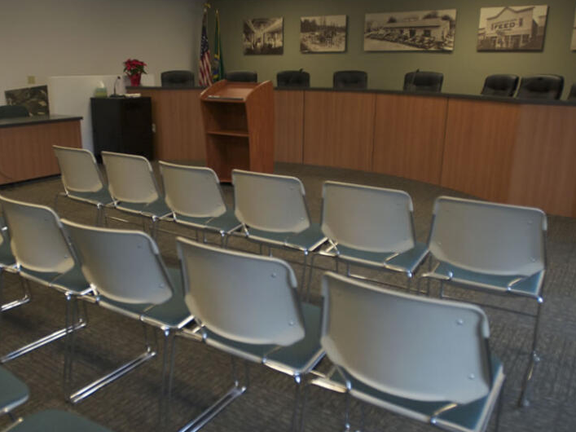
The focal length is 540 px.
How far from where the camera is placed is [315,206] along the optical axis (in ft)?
18.8

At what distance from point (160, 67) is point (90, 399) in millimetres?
9730

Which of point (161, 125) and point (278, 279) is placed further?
point (161, 125)

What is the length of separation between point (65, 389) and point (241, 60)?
10.4 m

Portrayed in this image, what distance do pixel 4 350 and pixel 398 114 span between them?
545 cm

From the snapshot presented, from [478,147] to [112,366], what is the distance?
186 inches

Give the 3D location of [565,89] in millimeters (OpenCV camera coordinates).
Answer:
(4363, -1975, 8988)

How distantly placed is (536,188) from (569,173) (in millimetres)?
325

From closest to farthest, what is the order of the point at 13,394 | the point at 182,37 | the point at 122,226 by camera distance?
the point at 13,394 → the point at 122,226 → the point at 182,37

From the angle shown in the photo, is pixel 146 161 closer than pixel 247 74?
Yes

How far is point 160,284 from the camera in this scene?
209cm

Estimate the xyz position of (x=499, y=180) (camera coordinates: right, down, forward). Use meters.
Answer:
(2.18, -0.35, 5.79)

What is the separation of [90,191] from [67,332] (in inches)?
66.6

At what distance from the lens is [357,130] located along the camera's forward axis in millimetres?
7388

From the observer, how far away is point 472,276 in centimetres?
264

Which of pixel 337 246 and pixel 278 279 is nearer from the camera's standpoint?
pixel 278 279

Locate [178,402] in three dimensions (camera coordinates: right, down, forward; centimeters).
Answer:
(-50, 85, 239)

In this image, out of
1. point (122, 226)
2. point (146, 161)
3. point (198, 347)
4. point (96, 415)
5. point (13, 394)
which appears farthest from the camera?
point (122, 226)

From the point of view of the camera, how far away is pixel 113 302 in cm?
228

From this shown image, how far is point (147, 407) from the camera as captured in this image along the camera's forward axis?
7.72 feet

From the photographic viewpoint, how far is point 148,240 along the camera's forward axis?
1.97m

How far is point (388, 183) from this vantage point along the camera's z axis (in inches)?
271

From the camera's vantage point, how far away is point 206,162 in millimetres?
6612
